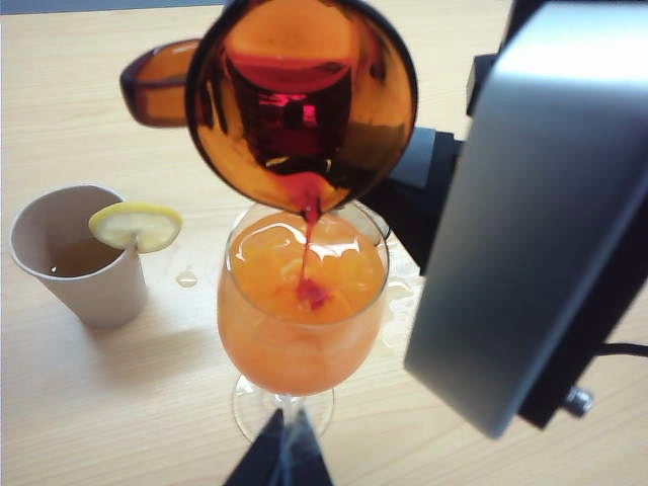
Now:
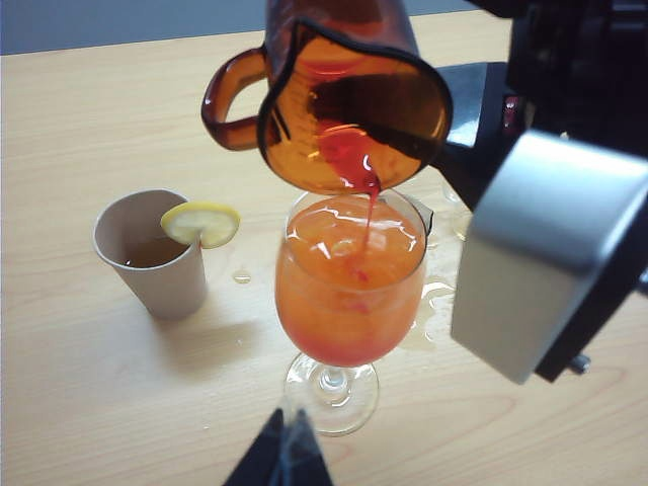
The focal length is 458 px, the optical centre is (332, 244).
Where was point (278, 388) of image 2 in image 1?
[227, 402]
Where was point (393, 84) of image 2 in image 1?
moved
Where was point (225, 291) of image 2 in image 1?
[168, 295]
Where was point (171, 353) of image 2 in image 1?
[106, 367]
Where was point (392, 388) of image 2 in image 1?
[348, 398]
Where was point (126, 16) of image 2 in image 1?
out of view
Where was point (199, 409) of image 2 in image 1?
[138, 429]
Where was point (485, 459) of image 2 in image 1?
[443, 471]
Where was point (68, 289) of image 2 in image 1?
out of view
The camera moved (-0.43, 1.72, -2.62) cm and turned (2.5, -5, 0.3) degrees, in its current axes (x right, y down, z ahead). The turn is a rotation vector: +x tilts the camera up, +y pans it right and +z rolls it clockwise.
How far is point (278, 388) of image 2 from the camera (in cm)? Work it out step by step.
Match in image 1: (227, 402)
Lens distortion: small
Without the rotation = (227, 402) rotated by (-2.5, 5, -0.3) degrees = (268, 422)
Parallax in y = 422 - 388 = 34 px
Pixels from centre = 422 - 244 = 178 px
Depth = (focal length * move down - pixels from centre * move ahead) / parallax = (458 * 1.72 - 178 * (-2.62)) / 34 = (787.76 - (-466.36)) / 34 = 1254.12 / 34 = 36.9 cm
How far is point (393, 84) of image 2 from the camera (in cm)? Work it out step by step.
Match in image 1: it moved, so can't triangulate
Depth by eye: about 13.3 cm
